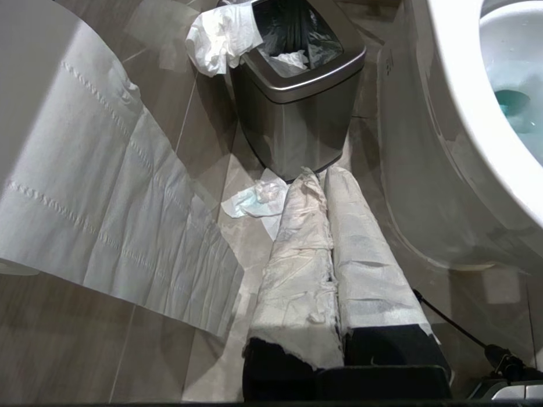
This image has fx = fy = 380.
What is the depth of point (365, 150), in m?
0.878
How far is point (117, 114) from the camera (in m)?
0.196
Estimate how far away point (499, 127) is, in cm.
37.3
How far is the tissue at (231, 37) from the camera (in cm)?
56.0
